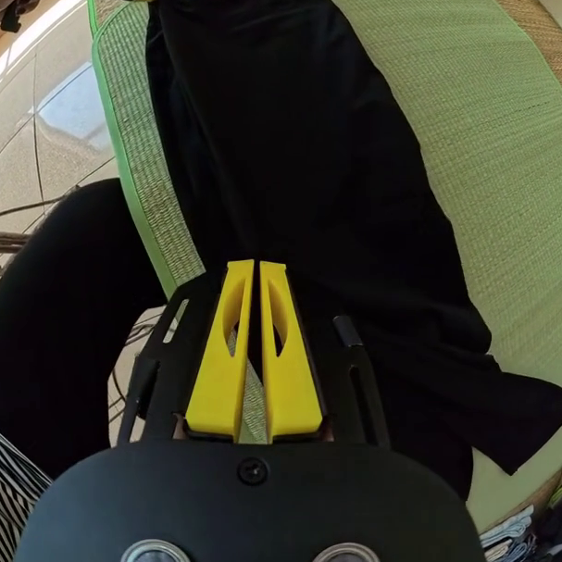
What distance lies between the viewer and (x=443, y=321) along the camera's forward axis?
195 millimetres

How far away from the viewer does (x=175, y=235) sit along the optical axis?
196 millimetres

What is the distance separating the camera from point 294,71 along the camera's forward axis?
180mm

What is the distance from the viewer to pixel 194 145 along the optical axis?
0.609 ft

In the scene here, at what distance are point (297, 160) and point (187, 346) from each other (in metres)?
0.163

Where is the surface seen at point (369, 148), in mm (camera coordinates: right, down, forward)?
(74, -104, 187)

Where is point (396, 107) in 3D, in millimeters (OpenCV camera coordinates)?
(106, -148, 187)

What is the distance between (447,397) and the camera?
0.648 ft

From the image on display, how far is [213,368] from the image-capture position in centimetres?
7.1

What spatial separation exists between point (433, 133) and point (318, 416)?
0.255 meters

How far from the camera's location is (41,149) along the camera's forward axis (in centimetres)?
65.8

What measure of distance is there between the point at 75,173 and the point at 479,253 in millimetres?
1085

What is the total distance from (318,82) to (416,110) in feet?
0.320

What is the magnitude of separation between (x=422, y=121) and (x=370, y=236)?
0.131 metres

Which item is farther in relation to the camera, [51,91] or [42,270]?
[51,91]

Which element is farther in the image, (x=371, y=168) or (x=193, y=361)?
(x=371, y=168)

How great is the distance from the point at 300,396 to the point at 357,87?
0.237 m

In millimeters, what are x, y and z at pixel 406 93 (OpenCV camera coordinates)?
(127, -176, 195)

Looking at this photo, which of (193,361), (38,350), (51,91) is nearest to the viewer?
(193,361)

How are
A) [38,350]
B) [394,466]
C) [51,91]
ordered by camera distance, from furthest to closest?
[51,91], [38,350], [394,466]

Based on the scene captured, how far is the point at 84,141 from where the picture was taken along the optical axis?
2.220 feet

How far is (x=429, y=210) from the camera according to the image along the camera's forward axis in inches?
7.62

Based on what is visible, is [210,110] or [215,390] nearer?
[215,390]
